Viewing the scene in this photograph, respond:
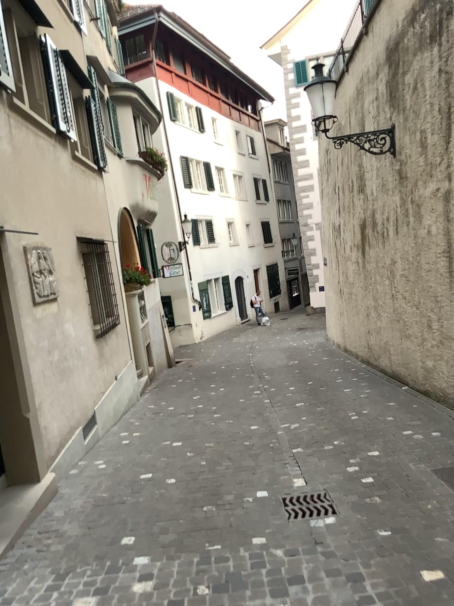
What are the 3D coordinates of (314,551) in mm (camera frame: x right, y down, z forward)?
(531, 1533, 3084)

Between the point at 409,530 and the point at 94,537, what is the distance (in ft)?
7.18

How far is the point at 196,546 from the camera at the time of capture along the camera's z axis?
3334 mm

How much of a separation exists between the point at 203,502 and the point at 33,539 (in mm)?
1302

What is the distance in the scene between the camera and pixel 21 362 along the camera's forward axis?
14.9 feet

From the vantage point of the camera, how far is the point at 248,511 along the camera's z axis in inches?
150

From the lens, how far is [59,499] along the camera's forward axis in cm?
451

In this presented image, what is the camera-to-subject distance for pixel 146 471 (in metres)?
4.97

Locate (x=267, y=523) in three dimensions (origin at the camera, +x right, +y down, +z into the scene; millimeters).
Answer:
(279, 1574, 3572)

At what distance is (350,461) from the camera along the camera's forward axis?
453cm

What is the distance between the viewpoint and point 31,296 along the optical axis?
4930mm

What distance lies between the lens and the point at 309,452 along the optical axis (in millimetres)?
4941

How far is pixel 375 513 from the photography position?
3.47m

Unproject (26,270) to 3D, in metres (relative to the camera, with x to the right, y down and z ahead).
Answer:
(-1.95, -0.30, 4.86)
